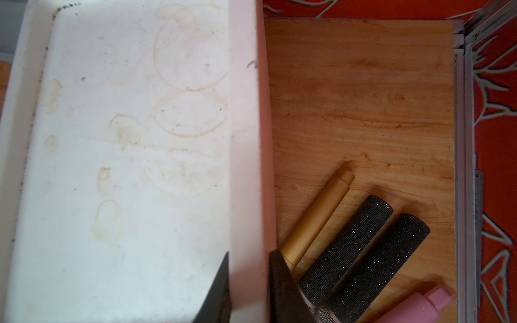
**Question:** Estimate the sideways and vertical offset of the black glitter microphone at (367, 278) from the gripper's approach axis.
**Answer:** right by 17.6 centimeters; down by 19.6 centimeters

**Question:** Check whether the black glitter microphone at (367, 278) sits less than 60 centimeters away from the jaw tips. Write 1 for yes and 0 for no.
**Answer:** 1

